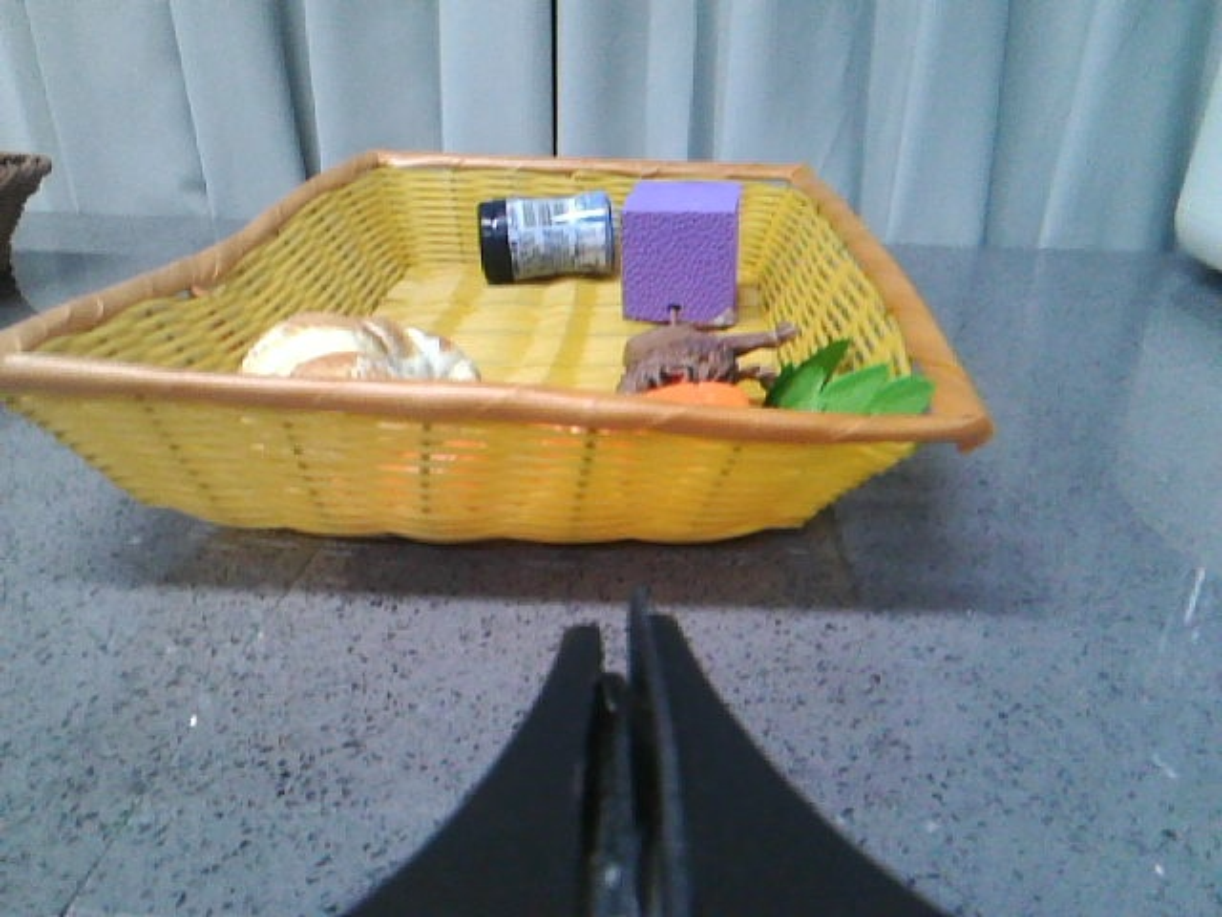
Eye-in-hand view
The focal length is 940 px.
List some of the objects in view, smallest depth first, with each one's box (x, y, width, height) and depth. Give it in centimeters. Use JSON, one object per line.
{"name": "yellow basket", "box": [0, 151, 991, 392], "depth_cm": 25.0}
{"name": "orange carrot", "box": [643, 382, 107, 25], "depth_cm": 31.0}
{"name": "beige bread roll", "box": [241, 313, 238, 67], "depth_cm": 32.0}
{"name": "purple box", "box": [621, 180, 120, 145], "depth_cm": 48.7}

